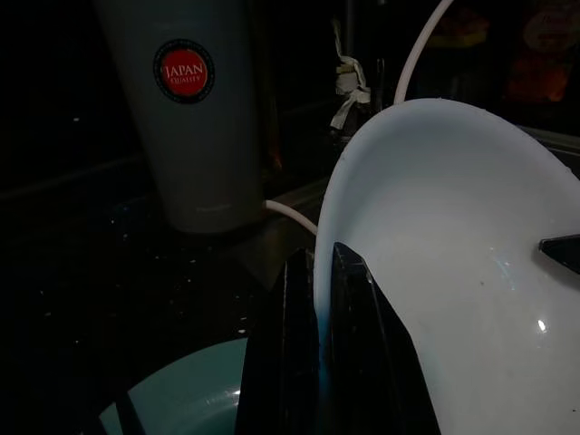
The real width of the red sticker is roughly 4.5 cm.
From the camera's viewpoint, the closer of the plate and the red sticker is the plate.
